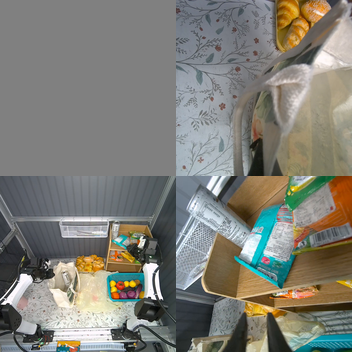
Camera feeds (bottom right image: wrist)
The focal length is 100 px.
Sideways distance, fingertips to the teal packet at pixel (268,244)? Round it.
0.02 meters right
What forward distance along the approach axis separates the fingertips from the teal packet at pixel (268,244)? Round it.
0.11 meters
